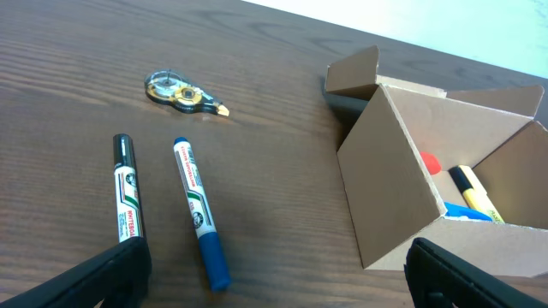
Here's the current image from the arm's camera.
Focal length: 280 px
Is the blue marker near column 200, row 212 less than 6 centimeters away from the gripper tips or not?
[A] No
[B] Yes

[A] No

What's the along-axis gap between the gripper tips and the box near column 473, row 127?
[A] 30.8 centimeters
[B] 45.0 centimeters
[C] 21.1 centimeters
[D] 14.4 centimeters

[C] 21.1 centimeters

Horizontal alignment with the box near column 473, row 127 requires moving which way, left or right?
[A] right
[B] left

[A] right

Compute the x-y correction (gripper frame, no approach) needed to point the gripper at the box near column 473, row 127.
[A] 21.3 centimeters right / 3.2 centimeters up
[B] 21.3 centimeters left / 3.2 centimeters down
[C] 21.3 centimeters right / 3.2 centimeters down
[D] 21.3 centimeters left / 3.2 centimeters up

[C] 21.3 centimeters right / 3.2 centimeters down

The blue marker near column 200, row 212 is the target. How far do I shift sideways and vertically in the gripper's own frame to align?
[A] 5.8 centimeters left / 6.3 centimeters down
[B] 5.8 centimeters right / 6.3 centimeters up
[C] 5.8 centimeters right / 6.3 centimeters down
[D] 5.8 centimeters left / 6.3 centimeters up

[A] 5.8 centimeters left / 6.3 centimeters down

